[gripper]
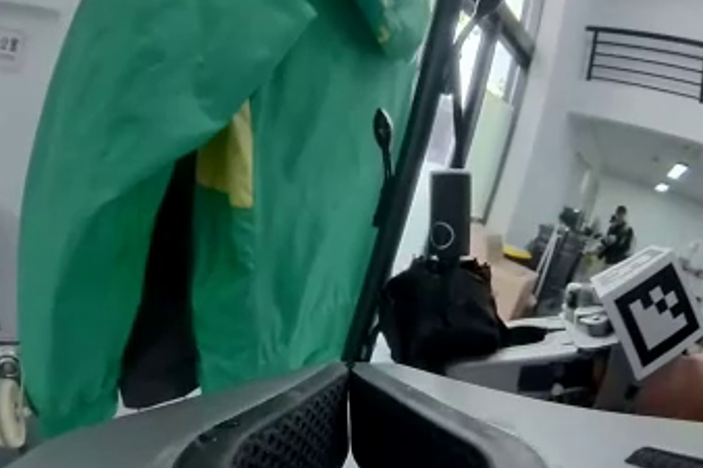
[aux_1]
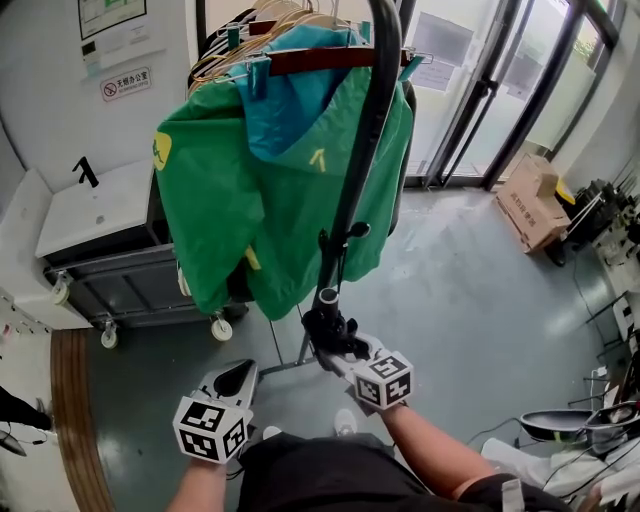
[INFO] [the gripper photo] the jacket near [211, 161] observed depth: 25.1 centimeters
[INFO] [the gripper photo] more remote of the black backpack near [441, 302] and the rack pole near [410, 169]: the rack pole
